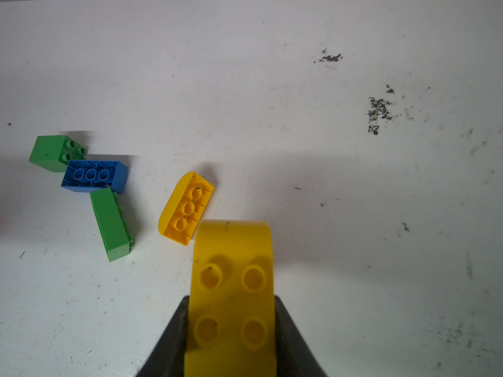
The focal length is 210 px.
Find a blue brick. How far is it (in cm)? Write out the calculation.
Pixel: (89, 176)
Edges: (64, 174), (127, 177)
Size in pixels = √((127 - 64)² + (177 - 174)²) = 63 px
Physical size ≈ 7.1 cm
Depth = focal length · physical size / size in pixels = 210 · 7.1 / 63 = 23.7 cm
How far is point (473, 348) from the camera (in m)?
0.17
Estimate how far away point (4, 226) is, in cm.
25.6
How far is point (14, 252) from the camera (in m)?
0.24
